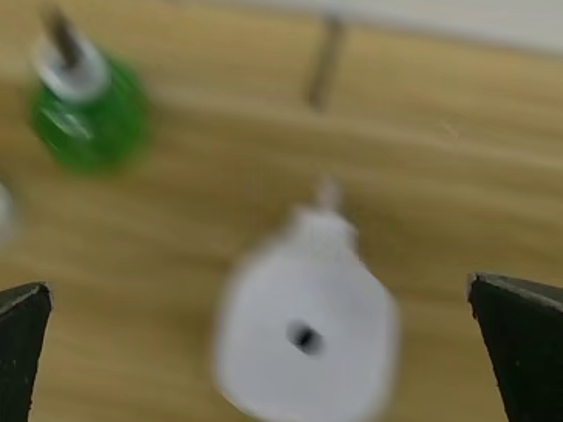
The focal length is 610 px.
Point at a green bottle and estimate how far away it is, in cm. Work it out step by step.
Position in the image: (88, 112)
Edges: (47, 142), (113, 58)
Span in the image = √((113 - 47)² + (142 - 58)²) = 107 px
Actual span ≈ 3.9 cm
Distance = focal length · actual span / span in the image = 610 · 3.9 / 107 = 22.2 cm
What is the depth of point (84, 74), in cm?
20.3
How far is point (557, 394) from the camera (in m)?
0.08
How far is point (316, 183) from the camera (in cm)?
25.4
